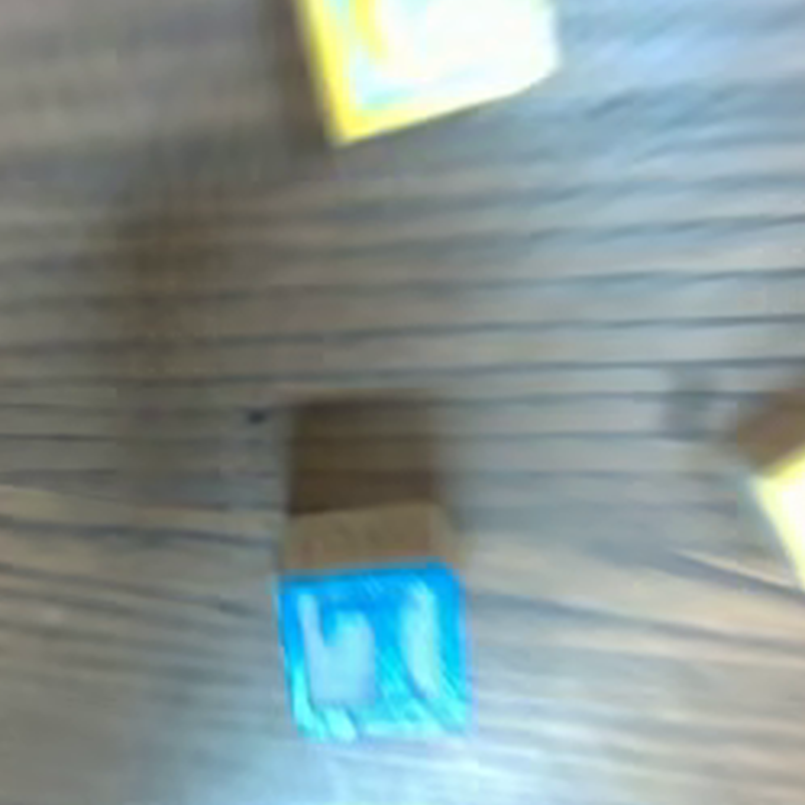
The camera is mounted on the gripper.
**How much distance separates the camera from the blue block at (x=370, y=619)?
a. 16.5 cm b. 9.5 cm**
a. 16.5 cm

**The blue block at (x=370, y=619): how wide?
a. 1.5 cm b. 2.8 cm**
b. 2.8 cm

